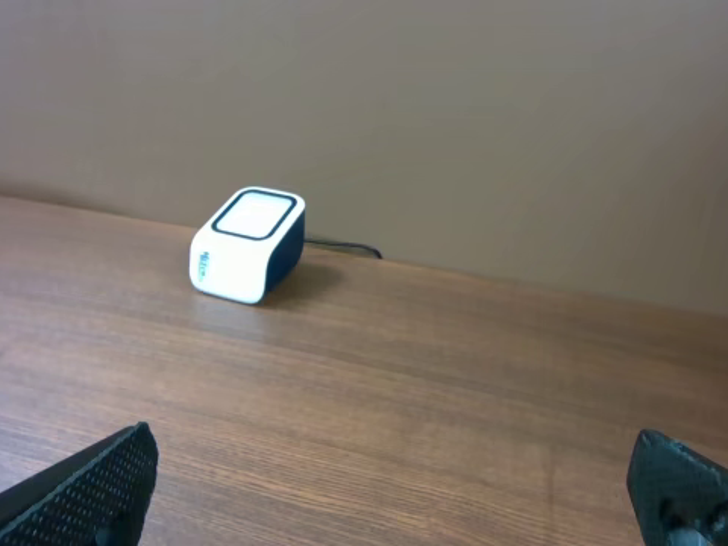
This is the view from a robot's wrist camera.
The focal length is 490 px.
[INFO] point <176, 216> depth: 0.707 metres
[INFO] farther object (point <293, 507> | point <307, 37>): point <307, 37>
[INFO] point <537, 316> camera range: 0.540 metres
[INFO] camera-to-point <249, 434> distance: 0.350 metres
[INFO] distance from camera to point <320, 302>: 0.532 metres
